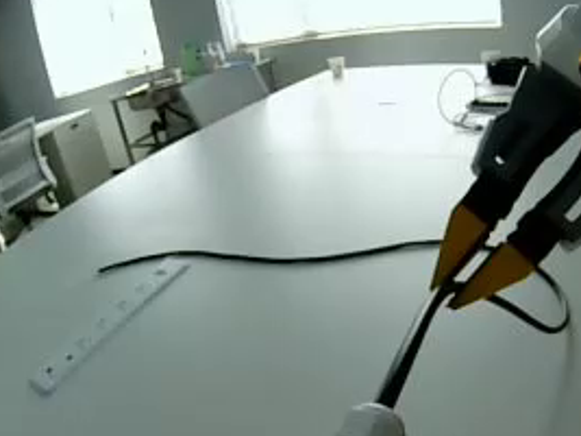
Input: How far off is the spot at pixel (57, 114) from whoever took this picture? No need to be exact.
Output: approximately 436 cm
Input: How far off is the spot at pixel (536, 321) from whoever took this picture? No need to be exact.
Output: approximately 41 cm
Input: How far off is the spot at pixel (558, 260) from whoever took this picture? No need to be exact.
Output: approximately 50 cm
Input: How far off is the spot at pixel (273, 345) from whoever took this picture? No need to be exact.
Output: approximately 48 cm
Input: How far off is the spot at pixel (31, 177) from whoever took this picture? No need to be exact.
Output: approximately 296 cm
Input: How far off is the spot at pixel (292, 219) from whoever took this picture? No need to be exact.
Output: approximately 75 cm
